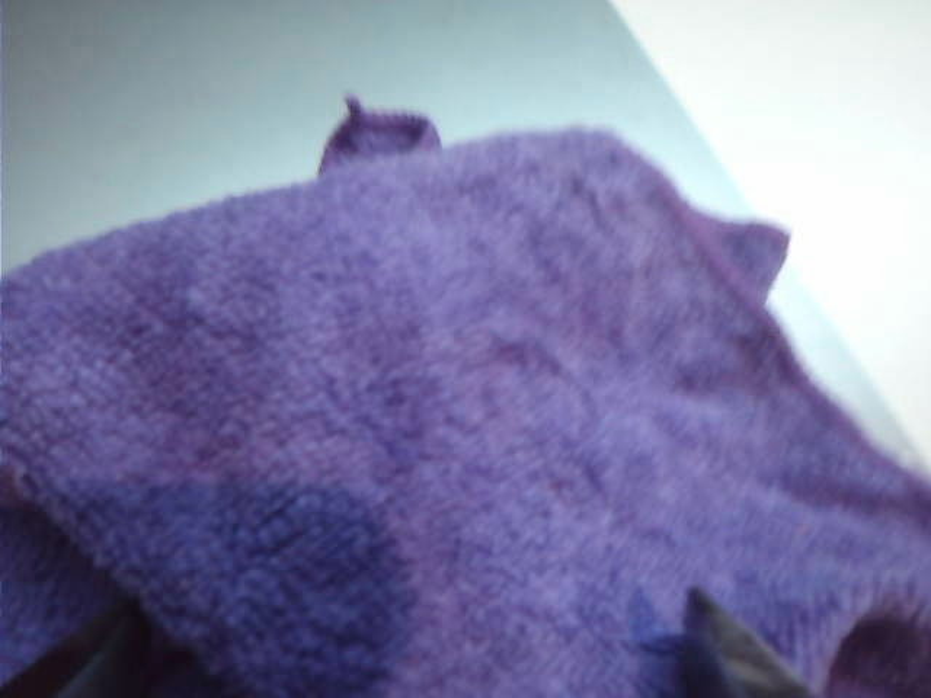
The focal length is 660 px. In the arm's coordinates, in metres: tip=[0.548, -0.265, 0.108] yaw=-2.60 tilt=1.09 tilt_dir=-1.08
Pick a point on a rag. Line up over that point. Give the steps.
Rag: pixel (435, 393)
Going straight down, the gripper lands at: (413, 615)
Error right in the picture ≈ 0.001 m
Error up in the picture ≈ 0.036 m
Picture right, in the arm's axes = (cos(yaw), sin(yaw)) = (cos(-2.60), sin(-2.60)) = (-0.857, -0.516)
Picture up, in the arm's axes = (-sin(yaw), cos(yaw)) = (0.516, -0.857)
Move = error right × picture right + error up × picture up = 0.001 × (-0.857, -0.516) + 0.036 × (0.516, -0.857) = (0.018, -0.031) m
Target = tip + move = (0.548, -0.265) + (0.018, -0.031) = (0.566, -0.296) m
Distance to move = √(0.018² + (-0.031)²) = 0.036 m
Lined up before the move (within 0.02 m)? 0.036 ≥ 0.02, so no
